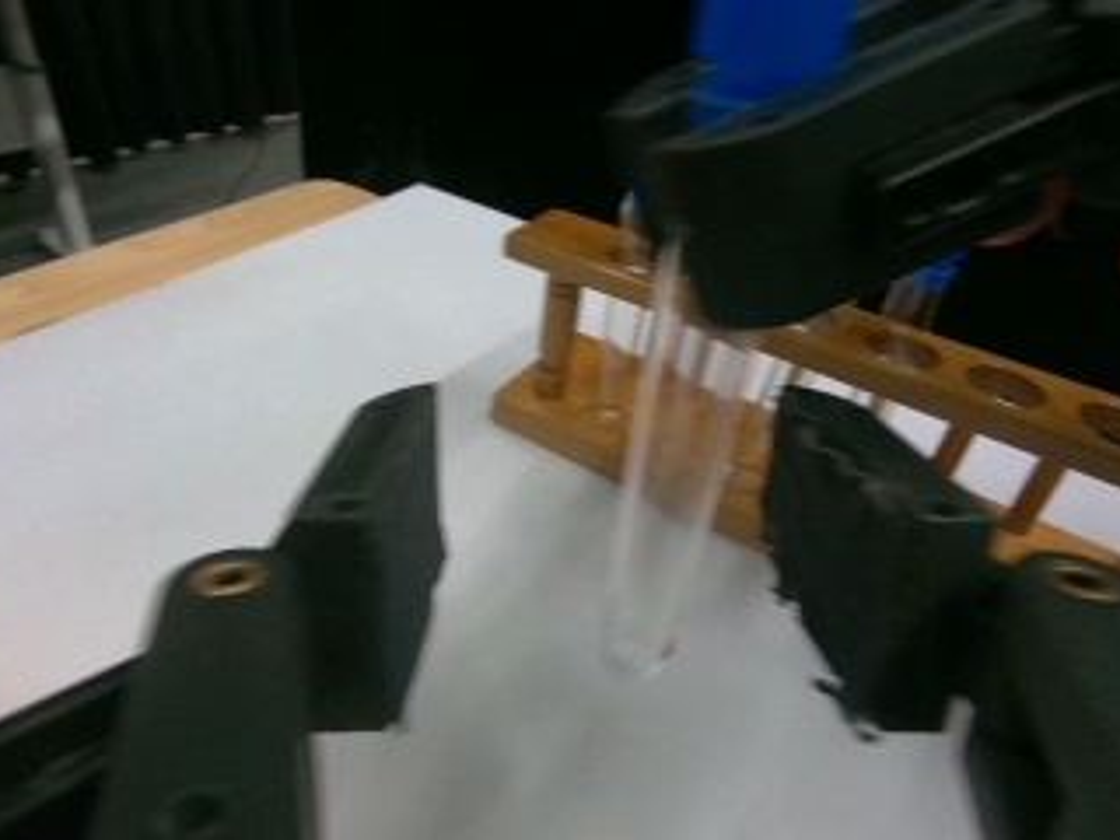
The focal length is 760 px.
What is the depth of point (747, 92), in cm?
9.0
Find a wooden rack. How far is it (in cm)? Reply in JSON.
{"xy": [1090, 432], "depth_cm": 20.8}
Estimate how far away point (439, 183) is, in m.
1.335
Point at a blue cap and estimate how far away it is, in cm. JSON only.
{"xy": [764, 43], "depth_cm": 8.8}
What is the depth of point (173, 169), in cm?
207.8
